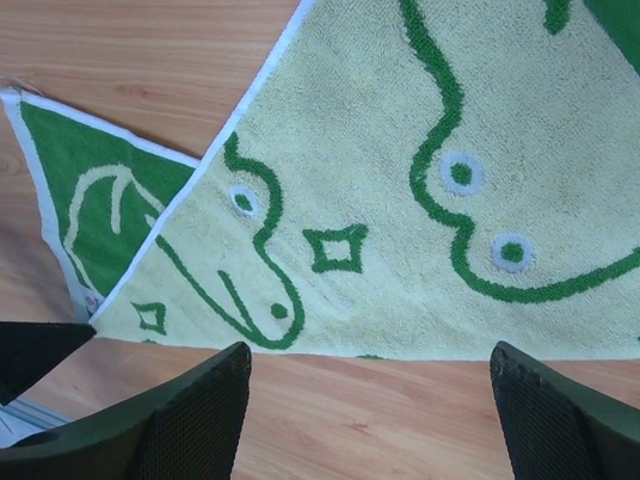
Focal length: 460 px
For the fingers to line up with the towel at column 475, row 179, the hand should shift 0.05 m to the right.
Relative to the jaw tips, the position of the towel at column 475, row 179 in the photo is higher.
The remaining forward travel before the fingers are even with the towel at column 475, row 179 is 0.09 m.
